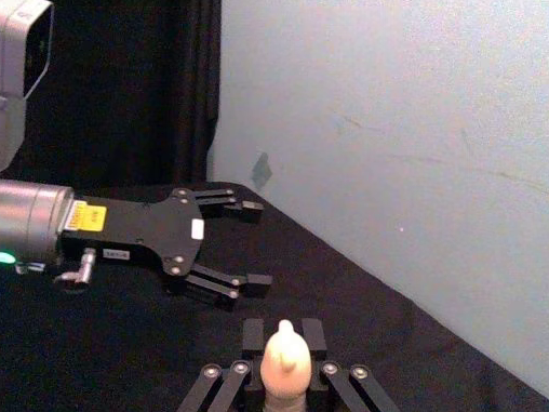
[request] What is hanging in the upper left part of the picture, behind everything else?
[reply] It is a black curtain.
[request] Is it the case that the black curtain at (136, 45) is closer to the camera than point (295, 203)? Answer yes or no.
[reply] No.
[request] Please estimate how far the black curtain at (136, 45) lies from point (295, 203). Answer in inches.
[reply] 18.1in.
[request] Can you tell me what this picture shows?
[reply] A robot gripper at the bottom holds a pale, rounded object, while another robotic arm with an open black gripper reaches in from the left over a black surface beside a pale wall.
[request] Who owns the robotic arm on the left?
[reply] I can't tell from the photo who owns it.
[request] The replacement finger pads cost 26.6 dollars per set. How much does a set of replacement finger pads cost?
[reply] 26.6 dollars
